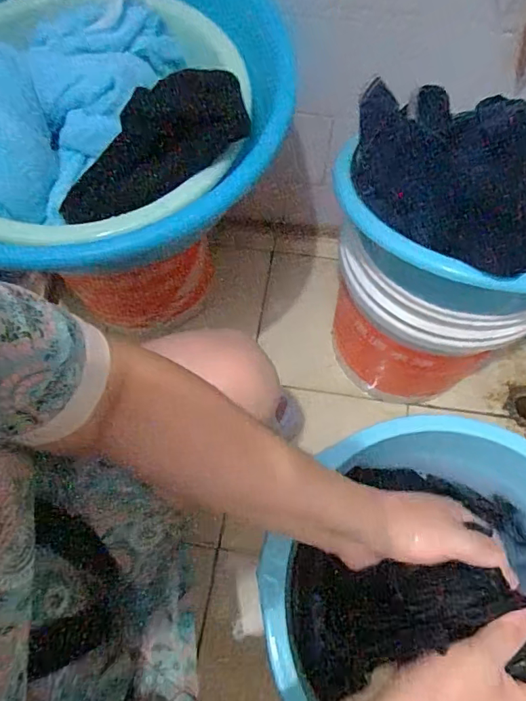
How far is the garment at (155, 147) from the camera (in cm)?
53.0
